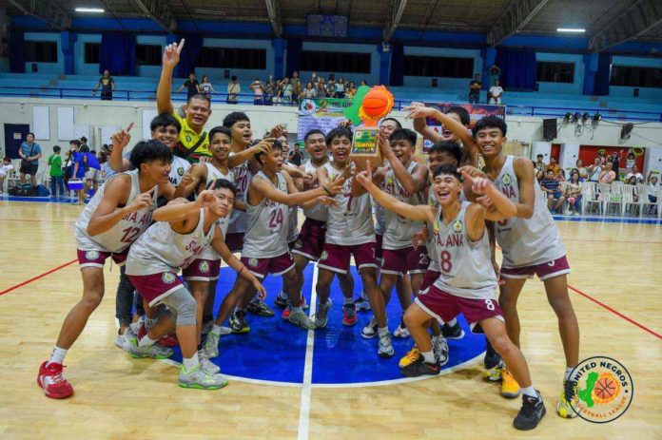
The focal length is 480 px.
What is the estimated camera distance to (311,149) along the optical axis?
4941mm

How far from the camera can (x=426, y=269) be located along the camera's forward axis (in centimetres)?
436

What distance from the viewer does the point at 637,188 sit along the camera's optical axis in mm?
16375

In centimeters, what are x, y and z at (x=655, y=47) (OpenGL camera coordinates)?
(1627, 862, -2380)

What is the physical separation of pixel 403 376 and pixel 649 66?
27.4 meters

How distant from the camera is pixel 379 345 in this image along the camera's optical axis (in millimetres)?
4355

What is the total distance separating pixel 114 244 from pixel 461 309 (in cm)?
273

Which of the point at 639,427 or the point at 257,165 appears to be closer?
the point at 639,427

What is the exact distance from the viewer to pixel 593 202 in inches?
665

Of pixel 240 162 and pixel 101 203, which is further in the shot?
pixel 240 162

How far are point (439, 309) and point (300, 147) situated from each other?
1507 cm

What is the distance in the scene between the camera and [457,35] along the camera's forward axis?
23703mm

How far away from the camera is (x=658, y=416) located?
332 cm

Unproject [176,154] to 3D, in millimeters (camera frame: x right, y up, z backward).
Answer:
(-1474, 626, -4531)

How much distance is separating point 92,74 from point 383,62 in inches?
575

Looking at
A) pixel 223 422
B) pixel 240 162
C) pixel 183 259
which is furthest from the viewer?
pixel 240 162

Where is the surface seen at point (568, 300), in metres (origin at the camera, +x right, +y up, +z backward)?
(1.77, -0.60, -3.54)

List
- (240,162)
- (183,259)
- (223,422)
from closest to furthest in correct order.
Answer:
(223,422)
(183,259)
(240,162)

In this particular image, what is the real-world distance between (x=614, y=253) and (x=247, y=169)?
324 inches

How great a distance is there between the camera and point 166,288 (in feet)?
11.7

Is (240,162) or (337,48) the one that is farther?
(337,48)

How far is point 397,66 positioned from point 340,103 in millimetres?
7020

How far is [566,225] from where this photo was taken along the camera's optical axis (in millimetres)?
13500
